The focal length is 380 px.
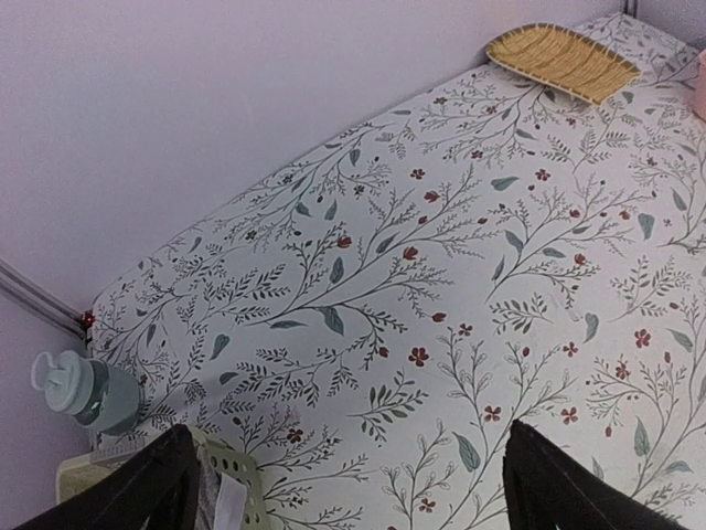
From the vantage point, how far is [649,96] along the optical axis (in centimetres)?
37.2

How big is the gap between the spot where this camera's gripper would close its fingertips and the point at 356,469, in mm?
211

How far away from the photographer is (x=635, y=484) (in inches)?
7.42

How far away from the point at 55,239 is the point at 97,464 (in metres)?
0.324

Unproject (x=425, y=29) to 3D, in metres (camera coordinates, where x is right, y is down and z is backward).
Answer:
(0.103, -0.313, -0.440)

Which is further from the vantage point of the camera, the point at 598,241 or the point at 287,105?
the point at 287,105

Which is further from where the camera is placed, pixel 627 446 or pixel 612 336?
pixel 612 336

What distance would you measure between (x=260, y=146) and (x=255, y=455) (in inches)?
14.57

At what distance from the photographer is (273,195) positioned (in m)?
0.480

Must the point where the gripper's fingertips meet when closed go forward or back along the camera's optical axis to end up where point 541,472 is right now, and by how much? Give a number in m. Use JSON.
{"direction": "back", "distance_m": 0.023}

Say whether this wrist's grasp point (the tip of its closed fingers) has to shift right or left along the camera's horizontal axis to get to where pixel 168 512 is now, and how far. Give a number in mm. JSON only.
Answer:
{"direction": "left", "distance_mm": 48}

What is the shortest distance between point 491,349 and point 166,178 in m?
0.427

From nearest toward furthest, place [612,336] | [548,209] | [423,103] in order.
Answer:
[612,336], [548,209], [423,103]

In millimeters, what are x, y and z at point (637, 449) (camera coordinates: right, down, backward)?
(218, 144, -202)

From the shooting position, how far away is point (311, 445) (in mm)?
292

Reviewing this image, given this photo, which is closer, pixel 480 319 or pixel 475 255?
pixel 480 319

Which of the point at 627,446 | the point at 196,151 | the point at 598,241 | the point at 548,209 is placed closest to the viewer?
the point at 627,446

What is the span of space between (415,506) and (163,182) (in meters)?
0.459

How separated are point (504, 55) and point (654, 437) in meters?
0.510

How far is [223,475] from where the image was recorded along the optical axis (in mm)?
210

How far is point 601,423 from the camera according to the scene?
22.4 cm

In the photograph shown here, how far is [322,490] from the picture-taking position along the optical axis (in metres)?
0.268

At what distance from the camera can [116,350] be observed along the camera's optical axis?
1.405ft

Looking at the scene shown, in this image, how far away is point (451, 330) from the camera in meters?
0.309

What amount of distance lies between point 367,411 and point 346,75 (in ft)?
1.307

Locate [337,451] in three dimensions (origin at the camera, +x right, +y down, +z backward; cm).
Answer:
(-1.0, 15.8, -28.3)

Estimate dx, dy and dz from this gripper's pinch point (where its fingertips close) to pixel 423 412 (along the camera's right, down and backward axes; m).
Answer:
(0.058, 0.070, -0.186)
